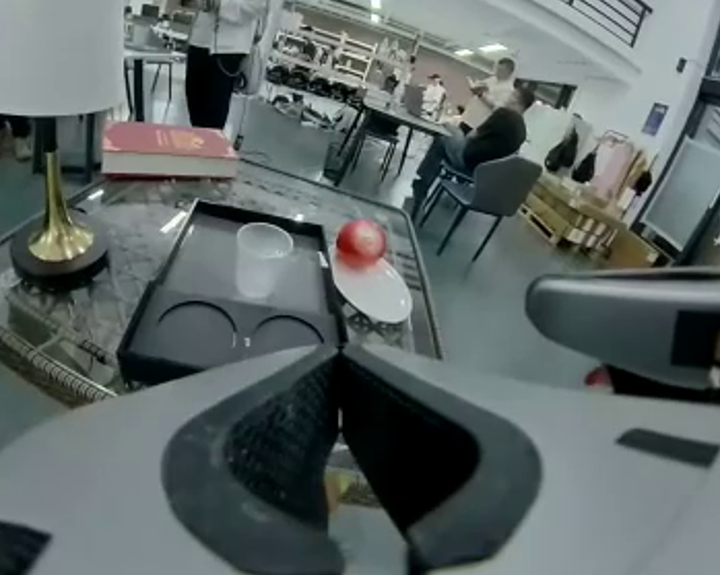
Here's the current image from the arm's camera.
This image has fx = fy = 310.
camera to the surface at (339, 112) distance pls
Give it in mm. 3629 mm.
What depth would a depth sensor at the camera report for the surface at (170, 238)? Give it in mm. 417 mm.
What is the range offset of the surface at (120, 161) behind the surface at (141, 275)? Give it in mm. 81 mm.
